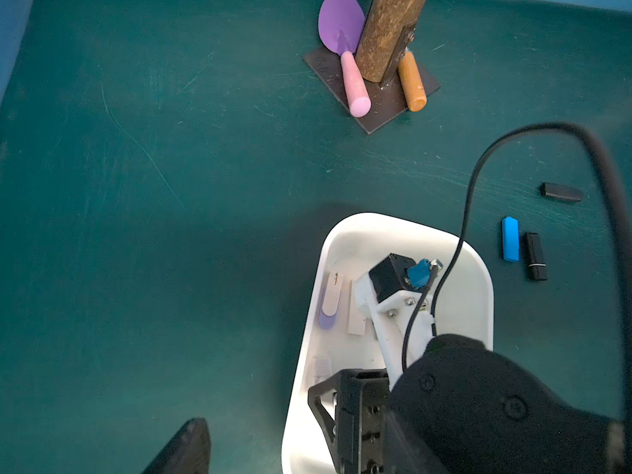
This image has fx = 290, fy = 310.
viewer distance to the spot at pixel (140, 163) - 32.0 cm
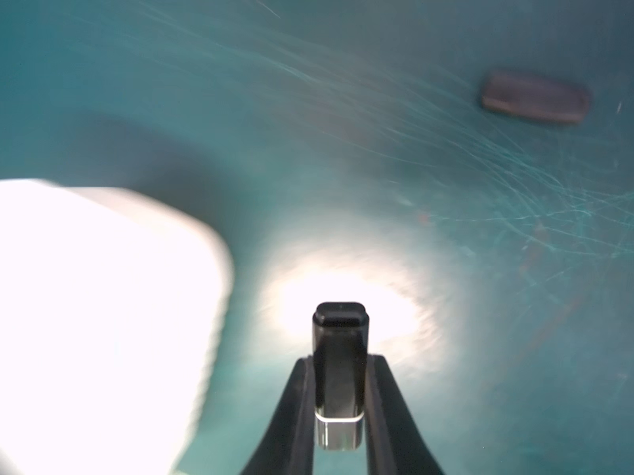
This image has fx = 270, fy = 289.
viewer distance to the spot at pixel (489, 456) - 19.7 cm
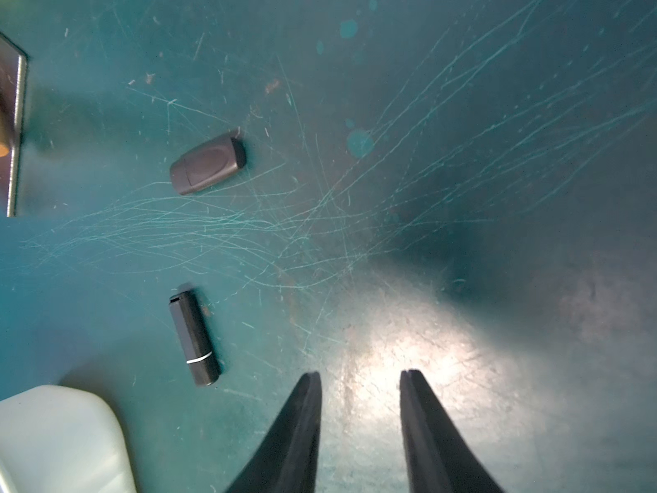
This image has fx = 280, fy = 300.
viewer distance to the spot at pixel (381, 27) - 11.5 cm
